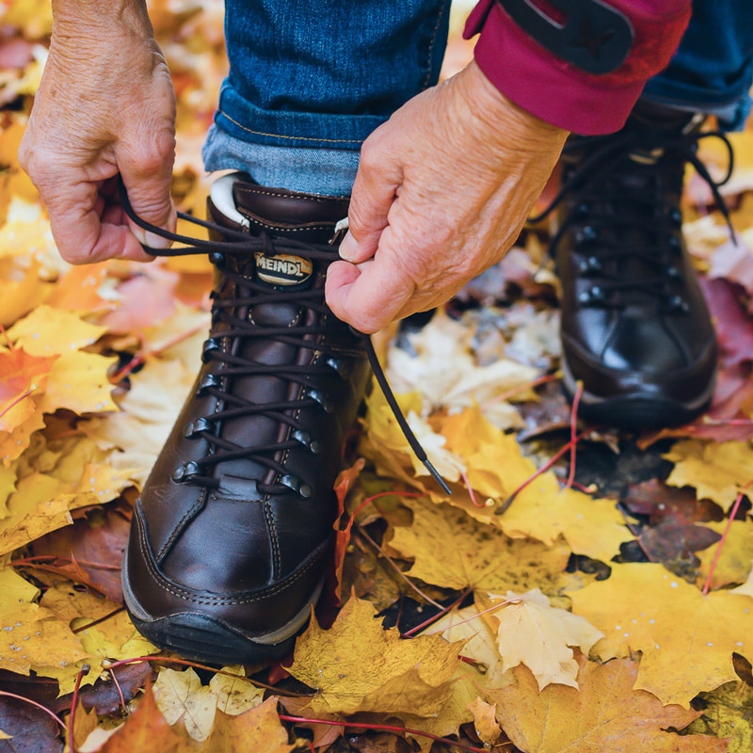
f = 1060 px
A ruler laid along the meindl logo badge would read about 3.5cm.
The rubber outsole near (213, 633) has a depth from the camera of 59.8cm.
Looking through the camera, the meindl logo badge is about 66.6cm away.
